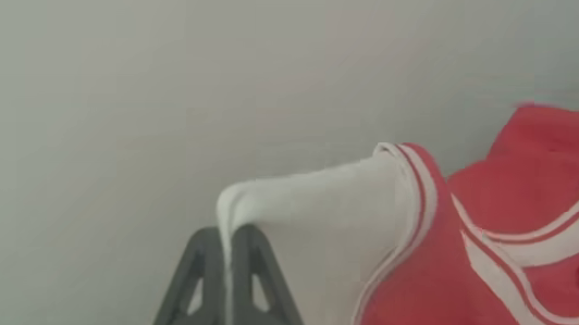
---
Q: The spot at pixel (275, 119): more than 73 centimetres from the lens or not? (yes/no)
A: No
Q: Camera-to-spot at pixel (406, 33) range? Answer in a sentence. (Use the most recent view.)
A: It's about 40.2 centimetres away.
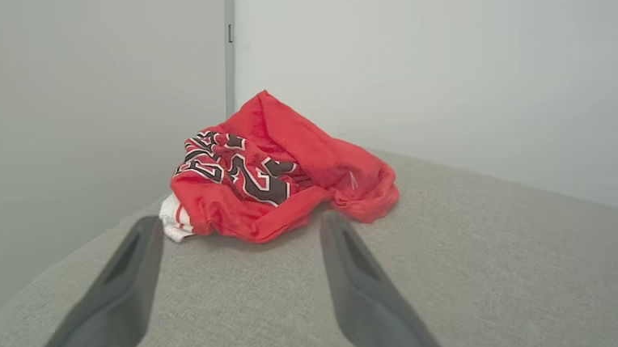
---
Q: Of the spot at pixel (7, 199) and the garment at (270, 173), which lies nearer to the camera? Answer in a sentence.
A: The garment at (270, 173) is in front.
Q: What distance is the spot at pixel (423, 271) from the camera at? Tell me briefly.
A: Depth: 31.9 centimetres.
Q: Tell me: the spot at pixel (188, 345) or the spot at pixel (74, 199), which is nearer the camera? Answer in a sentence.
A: The spot at pixel (188, 345) is closer to the camera.
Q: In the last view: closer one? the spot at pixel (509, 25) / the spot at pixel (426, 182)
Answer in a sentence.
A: The spot at pixel (426, 182) sits closer.
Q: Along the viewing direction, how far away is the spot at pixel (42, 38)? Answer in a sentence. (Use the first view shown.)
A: It's roughly 30.8 centimetres from the lens.
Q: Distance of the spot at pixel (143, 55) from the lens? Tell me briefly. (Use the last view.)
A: Somewhere near 68.1 centimetres.
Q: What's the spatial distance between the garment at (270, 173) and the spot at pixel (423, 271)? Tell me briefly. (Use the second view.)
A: 15.5 centimetres
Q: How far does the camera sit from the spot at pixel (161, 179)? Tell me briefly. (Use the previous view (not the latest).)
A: Depth: 38.4 centimetres.
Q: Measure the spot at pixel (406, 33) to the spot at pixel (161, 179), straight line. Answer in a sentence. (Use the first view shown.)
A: I'd say 20.9 centimetres.
